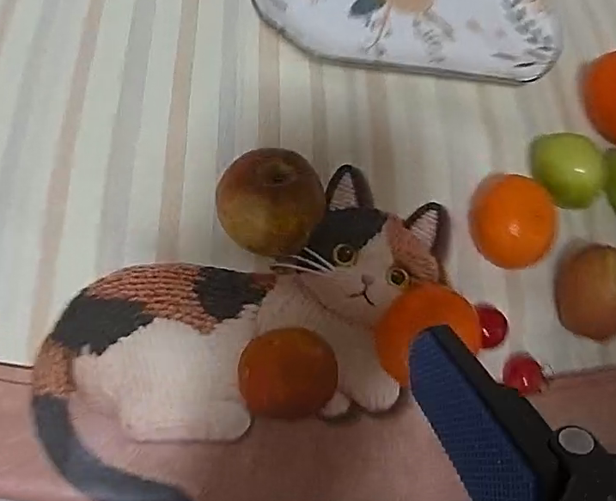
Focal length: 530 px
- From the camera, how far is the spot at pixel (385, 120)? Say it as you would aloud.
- Three hundred eighty-eight millimetres
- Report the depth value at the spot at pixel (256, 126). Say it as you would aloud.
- Three hundred sixty-nine millimetres
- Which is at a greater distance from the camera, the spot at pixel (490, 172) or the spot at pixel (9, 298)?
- The spot at pixel (490, 172)
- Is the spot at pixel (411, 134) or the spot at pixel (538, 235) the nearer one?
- The spot at pixel (538, 235)
